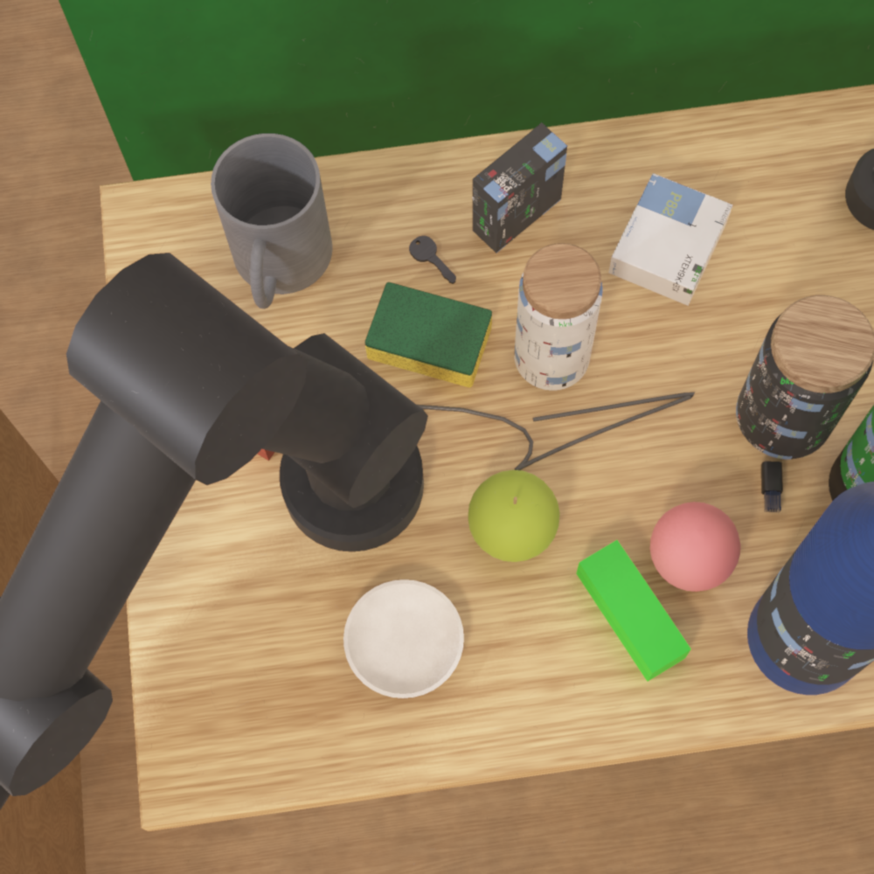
How far apart are the mug at pixel <267, 197> and the jar at pixel <805, 376> in real space, point to point? A rough figure will do.
47 centimeters
depth of the jar at pixel <805, 376>
A rough figure will do.
101 centimeters
Does the mug at pixel <267, 197> lie farther from the camera than the point at <12, 75>?
no
